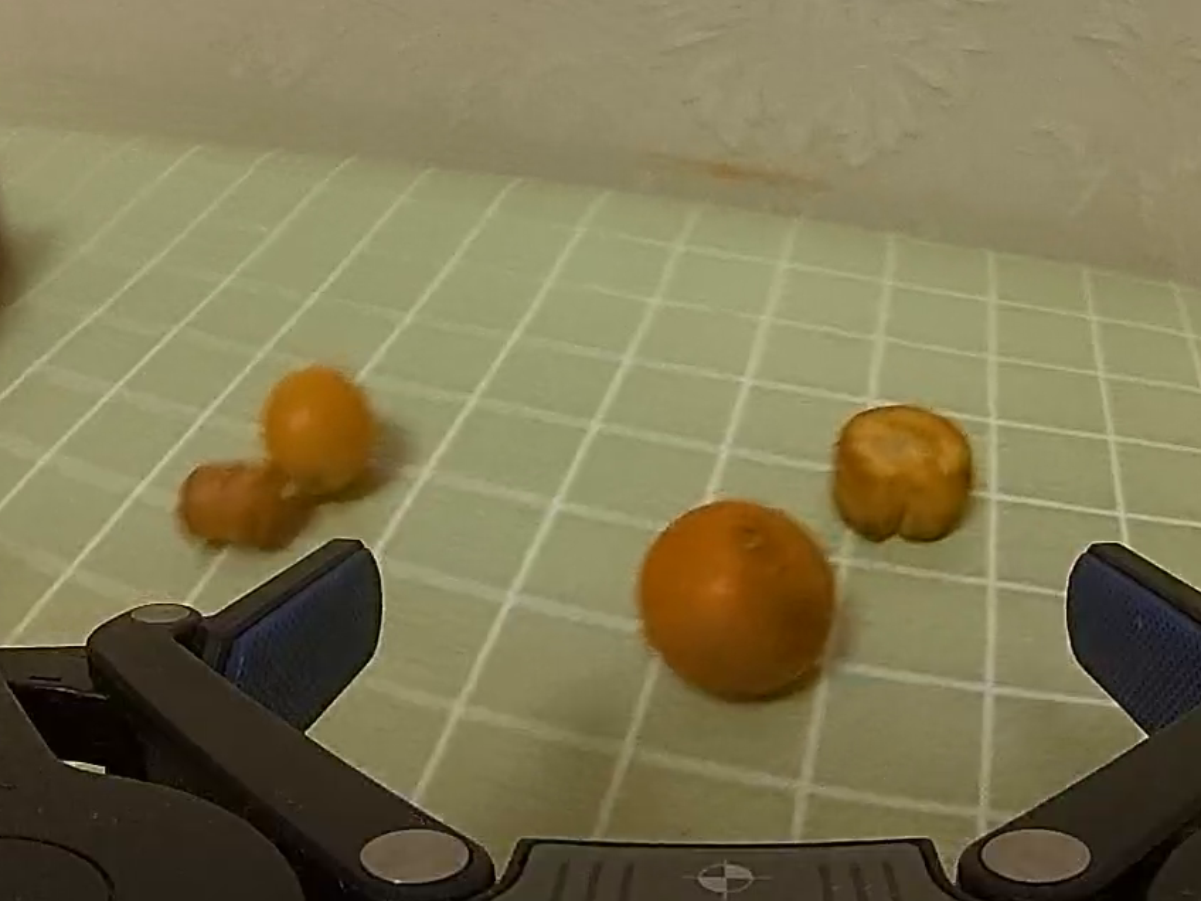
**To grasp the larger orange fruit near (738, 592), what opening width is needed?**
~0.042 metres

**Based on this photo, what's the distance between the round orange near (313, 414) and the larger orange fruit near (738, 592)?**
~0.122 metres

